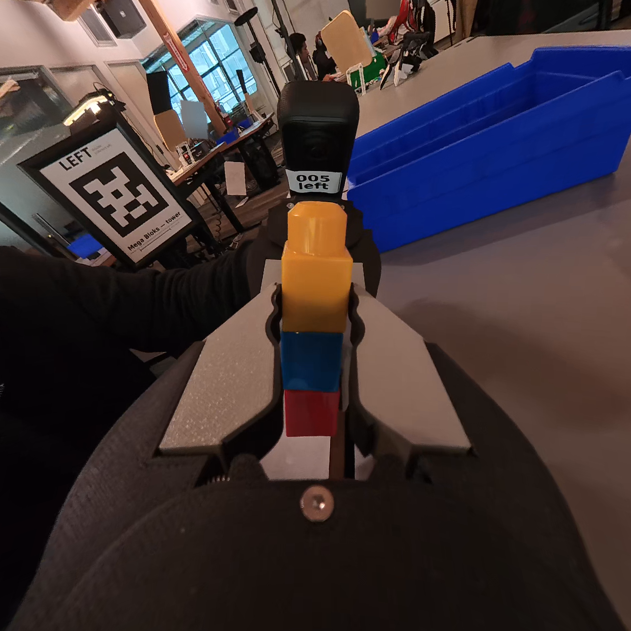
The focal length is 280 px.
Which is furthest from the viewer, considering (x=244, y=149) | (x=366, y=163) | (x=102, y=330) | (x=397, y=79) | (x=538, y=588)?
(x=244, y=149)

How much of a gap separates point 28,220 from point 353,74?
3.701 metres

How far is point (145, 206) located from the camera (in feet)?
2.449

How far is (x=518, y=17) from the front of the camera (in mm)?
1278

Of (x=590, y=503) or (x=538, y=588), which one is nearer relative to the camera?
(x=538, y=588)

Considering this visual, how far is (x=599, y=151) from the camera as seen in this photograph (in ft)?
0.906

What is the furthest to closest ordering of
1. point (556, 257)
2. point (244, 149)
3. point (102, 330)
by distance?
point (244, 149) > point (102, 330) > point (556, 257)

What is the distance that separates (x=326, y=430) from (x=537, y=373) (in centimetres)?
15.4

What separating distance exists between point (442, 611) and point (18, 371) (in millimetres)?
462

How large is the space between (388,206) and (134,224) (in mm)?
714

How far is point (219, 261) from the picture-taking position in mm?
387

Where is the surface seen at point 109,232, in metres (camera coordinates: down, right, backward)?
(-0.215, -0.526, -0.714)

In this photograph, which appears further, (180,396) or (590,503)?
(590,503)

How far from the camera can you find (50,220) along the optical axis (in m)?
3.203

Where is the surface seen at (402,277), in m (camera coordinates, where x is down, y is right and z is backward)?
(-0.046, 0.104, -0.328)

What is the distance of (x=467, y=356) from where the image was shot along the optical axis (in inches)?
8.92

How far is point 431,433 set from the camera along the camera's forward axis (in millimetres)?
66

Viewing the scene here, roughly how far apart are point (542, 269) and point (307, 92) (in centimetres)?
24.8

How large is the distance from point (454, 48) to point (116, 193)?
149.2cm

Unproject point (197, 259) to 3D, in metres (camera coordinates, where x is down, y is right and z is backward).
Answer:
(-0.536, -1.104, -2.623)

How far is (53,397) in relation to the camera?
13.54 inches

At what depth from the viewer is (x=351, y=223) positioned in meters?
0.214

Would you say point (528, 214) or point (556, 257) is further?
point (528, 214)
